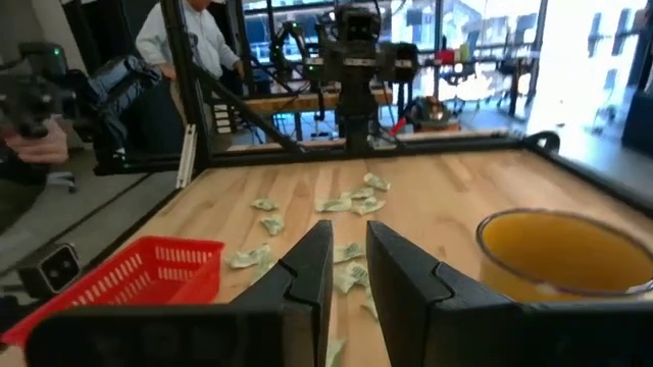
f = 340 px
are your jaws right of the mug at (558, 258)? nope
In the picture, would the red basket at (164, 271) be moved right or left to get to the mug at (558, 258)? right
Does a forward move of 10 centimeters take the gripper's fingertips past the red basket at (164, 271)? nope
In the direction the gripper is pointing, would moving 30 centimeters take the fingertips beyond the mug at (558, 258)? yep
